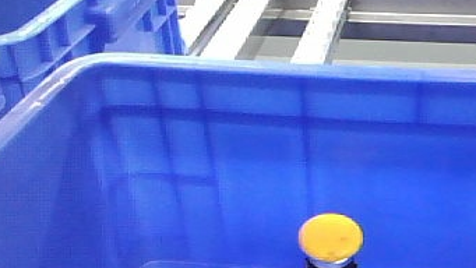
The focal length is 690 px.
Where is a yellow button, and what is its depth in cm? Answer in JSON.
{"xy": [330, 236], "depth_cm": 41.3}
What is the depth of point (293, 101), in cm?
41.3
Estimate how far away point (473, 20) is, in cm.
103.3
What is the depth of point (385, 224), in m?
0.461
